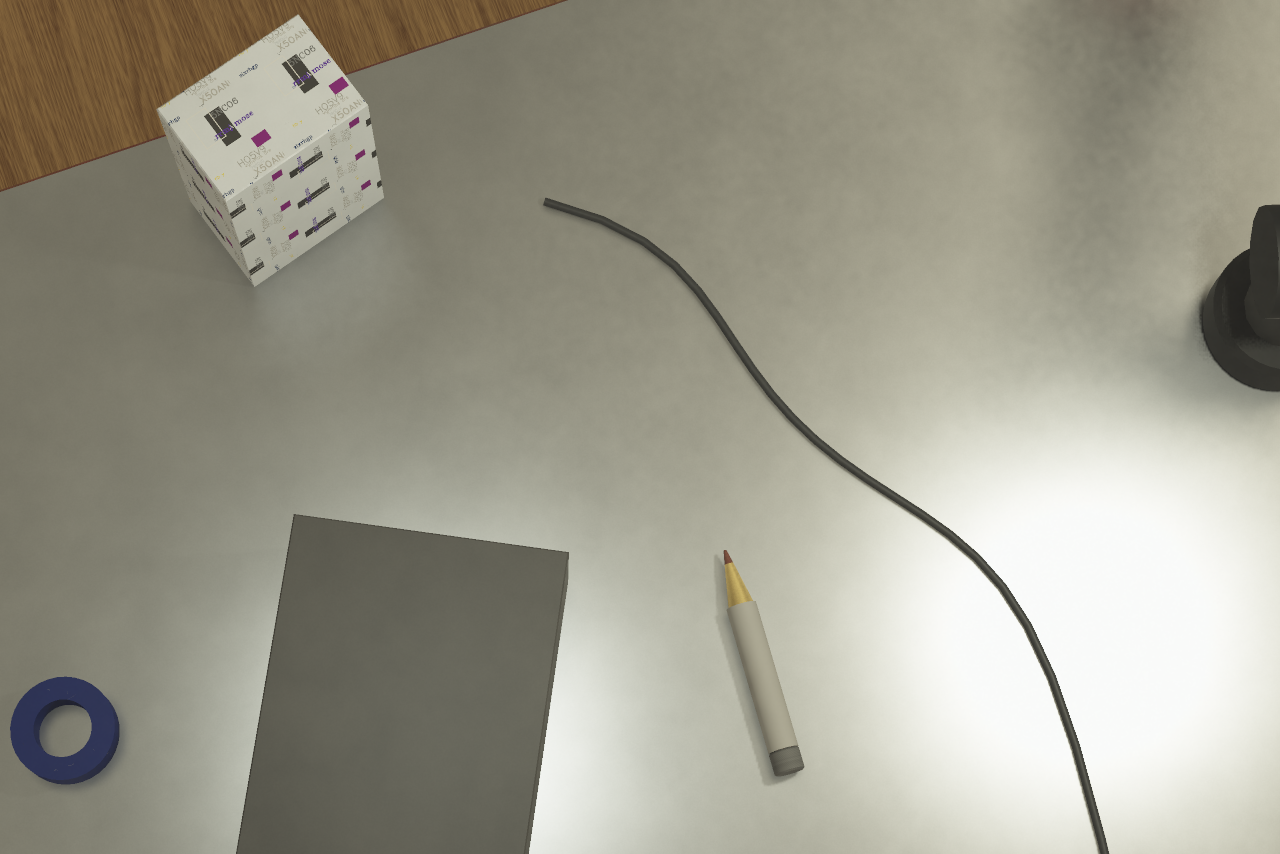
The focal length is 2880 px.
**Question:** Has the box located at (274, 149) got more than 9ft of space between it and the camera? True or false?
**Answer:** false

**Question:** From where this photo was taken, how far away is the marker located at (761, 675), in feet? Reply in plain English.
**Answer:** The camera is separated from the marker located at (761, 675) by 5.3ft.

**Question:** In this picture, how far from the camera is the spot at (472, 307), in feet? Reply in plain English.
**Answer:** The scene depth at the spot at (472, 307) is 5.5ft.

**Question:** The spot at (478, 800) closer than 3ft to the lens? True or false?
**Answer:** false

